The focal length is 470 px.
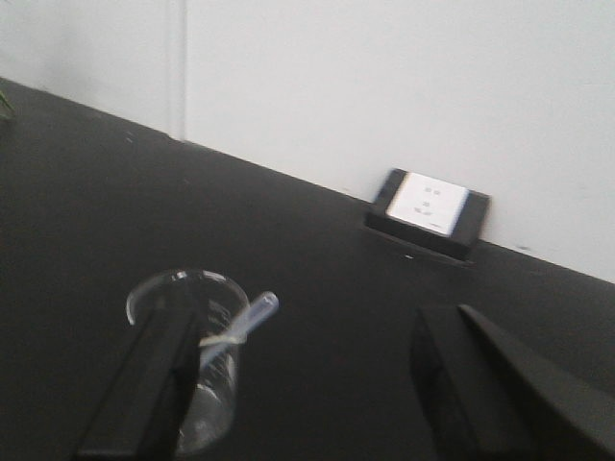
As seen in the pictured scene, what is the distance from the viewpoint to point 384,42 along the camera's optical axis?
67.1cm

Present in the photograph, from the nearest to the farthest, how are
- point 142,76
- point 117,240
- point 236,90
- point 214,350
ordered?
point 214,350 < point 117,240 < point 236,90 < point 142,76

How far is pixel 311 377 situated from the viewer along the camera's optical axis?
405 millimetres

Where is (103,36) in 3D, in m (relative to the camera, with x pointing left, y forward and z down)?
(0.404, 0.941, -0.357)

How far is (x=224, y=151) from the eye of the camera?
882 millimetres

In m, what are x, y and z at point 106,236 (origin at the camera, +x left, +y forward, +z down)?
(0.240, 0.567, 0.024)

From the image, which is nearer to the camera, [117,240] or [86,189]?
[117,240]

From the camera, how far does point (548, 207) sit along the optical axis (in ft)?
2.075

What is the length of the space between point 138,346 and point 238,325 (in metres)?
0.202

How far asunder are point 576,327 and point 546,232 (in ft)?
0.518

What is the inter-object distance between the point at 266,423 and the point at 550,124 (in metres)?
0.495

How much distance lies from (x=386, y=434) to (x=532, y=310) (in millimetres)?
275

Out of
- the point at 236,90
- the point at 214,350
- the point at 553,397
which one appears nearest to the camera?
the point at 553,397

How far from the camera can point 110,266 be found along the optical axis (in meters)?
0.515

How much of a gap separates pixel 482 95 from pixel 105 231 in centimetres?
51.3

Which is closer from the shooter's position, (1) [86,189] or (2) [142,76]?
(1) [86,189]

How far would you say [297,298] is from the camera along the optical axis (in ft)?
1.663

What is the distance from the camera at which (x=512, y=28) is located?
58.7cm

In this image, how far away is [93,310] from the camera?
0.448 metres

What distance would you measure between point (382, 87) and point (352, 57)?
66mm

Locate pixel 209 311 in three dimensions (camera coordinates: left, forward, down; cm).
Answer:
(7.3, 35.3, 7.1)

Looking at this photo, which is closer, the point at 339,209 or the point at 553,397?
the point at 553,397

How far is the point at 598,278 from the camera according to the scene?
2.066 feet
